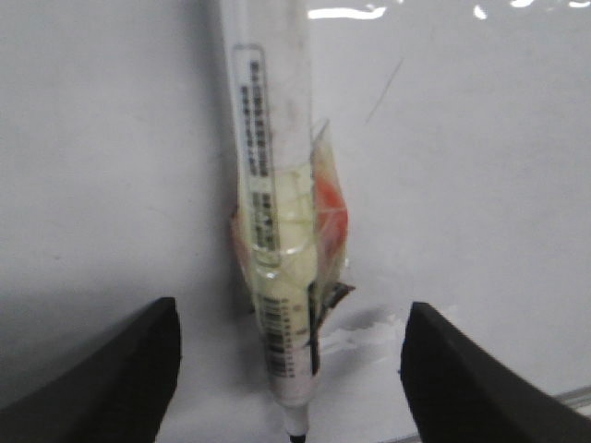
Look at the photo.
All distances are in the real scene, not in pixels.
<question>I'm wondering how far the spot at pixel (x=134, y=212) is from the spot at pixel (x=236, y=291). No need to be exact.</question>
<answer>0.04 m.</answer>
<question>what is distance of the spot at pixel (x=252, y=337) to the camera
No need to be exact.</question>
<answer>0.13 m.</answer>
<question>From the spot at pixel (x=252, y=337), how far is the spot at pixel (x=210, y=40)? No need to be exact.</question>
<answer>0.08 m.</answer>
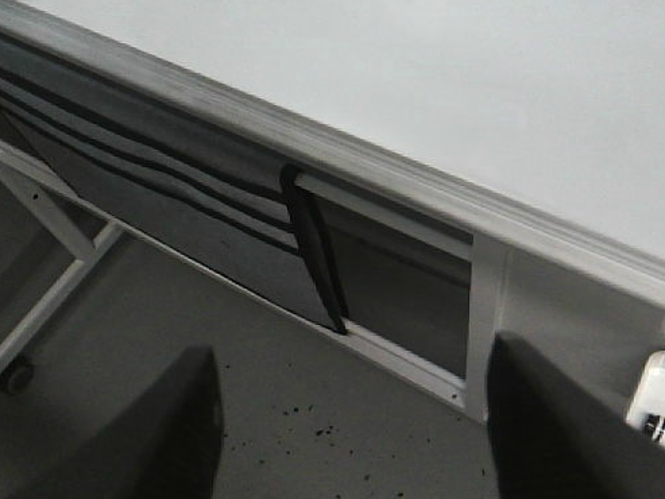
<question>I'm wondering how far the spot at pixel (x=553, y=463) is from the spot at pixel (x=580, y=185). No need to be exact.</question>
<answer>0.19 m.</answer>
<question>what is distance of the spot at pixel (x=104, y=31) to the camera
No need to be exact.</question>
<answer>0.37 m.</answer>
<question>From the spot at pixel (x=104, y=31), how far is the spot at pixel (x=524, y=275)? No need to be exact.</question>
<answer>0.27 m.</answer>
